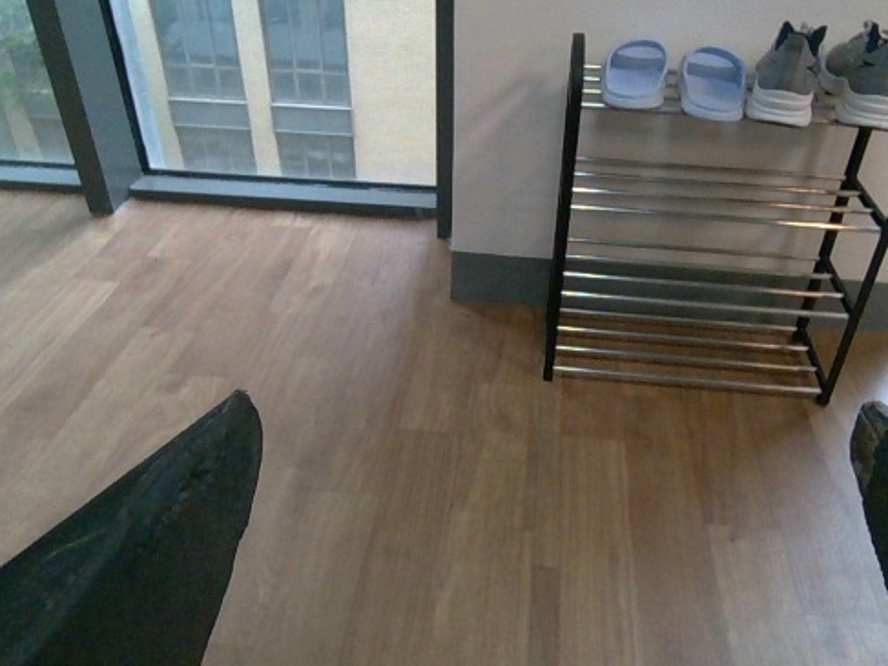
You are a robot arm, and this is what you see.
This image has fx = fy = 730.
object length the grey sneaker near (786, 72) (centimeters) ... 12.4
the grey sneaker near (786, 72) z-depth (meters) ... 0.951
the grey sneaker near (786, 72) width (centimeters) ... 7.6
